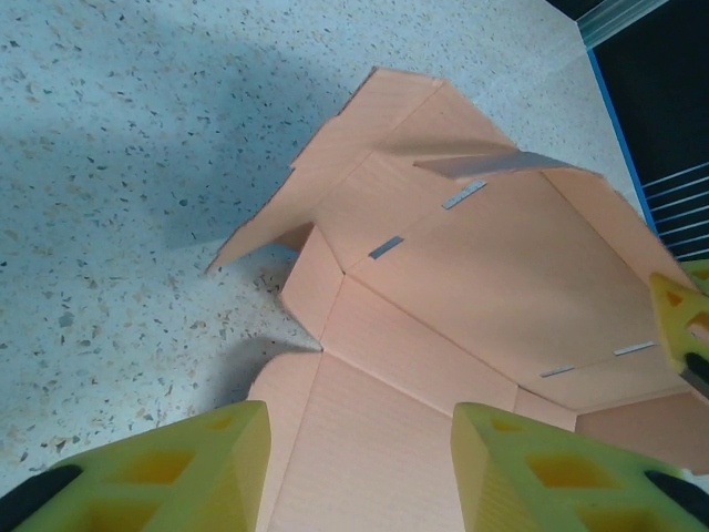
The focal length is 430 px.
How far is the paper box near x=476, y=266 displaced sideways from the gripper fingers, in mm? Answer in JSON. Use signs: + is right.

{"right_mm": 53}

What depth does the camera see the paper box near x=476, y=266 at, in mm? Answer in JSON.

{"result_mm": 198}

